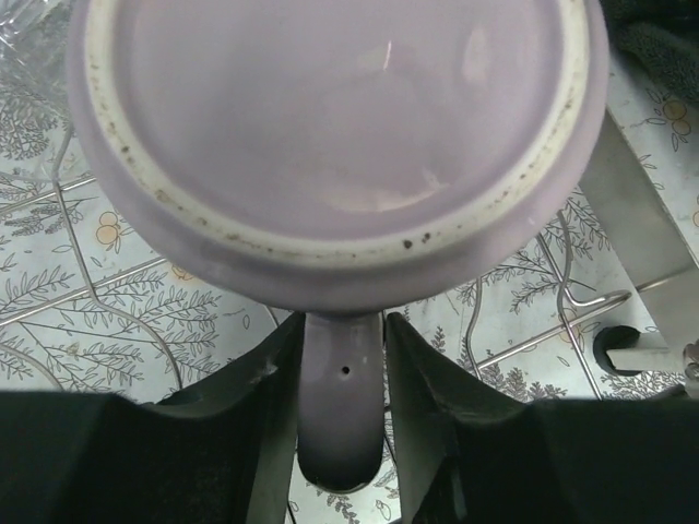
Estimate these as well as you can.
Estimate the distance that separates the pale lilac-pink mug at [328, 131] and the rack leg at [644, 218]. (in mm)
approx. 121 millimeters
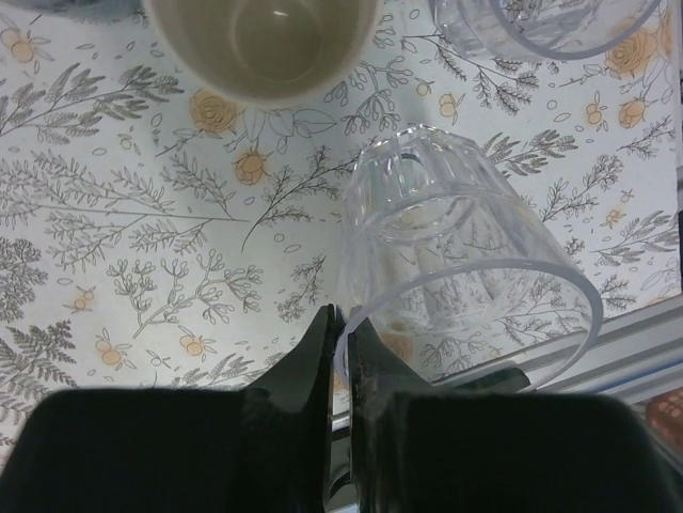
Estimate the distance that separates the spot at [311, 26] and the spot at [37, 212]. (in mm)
approx. 200 millimeters
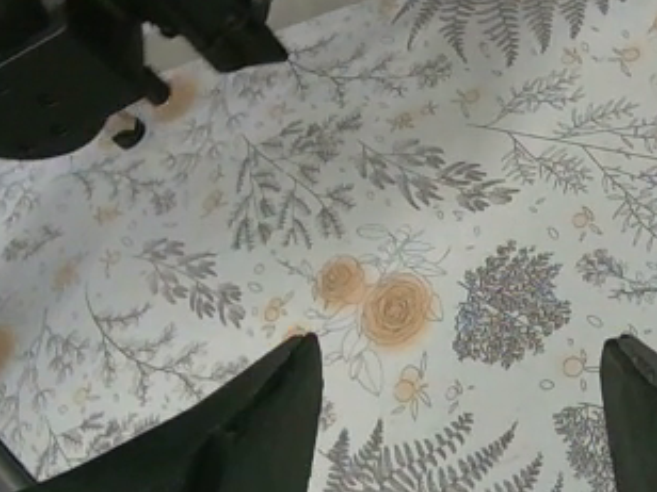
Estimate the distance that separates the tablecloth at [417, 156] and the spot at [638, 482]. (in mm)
approx. 347 millimeters
